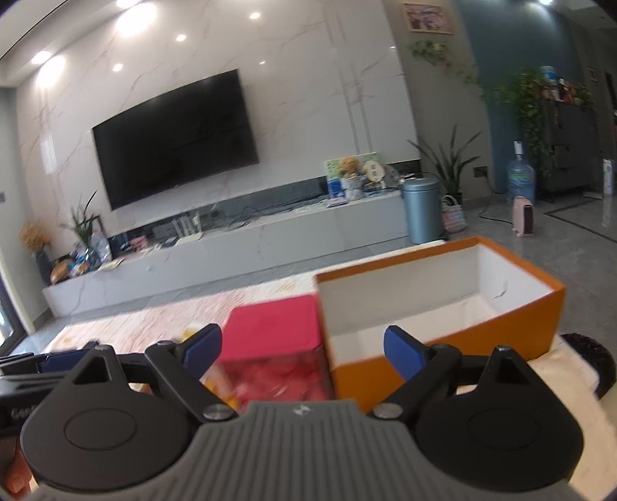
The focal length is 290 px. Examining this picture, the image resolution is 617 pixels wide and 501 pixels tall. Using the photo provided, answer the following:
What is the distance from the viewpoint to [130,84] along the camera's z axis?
1578 mm

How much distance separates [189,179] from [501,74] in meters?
2.77

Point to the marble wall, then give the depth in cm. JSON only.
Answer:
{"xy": [308, 96], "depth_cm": 177.5}

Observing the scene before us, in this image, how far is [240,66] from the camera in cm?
164.9

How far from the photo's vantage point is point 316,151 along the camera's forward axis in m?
1.92

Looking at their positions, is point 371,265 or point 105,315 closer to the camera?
point 371,265

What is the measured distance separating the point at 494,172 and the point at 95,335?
9.267ft

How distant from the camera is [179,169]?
1.78 meters

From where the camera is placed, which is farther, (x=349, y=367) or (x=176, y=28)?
(x=176, y=28)

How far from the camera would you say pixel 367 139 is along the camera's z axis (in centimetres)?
191.7

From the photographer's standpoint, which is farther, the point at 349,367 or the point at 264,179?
the point at 264,179

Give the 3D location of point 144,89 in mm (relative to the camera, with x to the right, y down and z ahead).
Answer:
(-1191, -1264, 1614)

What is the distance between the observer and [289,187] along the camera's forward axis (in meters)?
2.01

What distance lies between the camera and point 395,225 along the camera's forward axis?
1888 mm

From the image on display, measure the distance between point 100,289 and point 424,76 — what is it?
9.986 ft

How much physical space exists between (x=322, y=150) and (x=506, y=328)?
1.88 meters

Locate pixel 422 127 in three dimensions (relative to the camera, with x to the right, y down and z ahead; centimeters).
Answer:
(89.1, -101.4, 192.2)

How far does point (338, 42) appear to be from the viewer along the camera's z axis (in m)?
1.64
